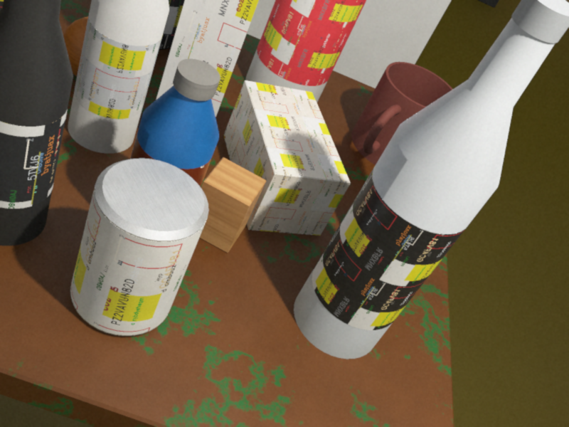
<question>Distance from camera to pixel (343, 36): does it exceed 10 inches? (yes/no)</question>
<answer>Yes.</answer>
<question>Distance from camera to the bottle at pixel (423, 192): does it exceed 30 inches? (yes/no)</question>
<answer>No.</answer>
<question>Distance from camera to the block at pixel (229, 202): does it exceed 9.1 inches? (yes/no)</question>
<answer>Yes.</answer>
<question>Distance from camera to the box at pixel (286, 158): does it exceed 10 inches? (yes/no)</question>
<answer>Yes.</answer>
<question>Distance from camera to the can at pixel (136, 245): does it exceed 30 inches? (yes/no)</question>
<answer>No.</answer>
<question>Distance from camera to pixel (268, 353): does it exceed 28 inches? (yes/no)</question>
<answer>No.</answer>
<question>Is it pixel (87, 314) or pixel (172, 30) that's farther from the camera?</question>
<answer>Pixel (172, 30).</answer>
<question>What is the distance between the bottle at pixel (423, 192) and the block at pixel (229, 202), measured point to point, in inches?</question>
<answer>About 6.9 inches.</answer>
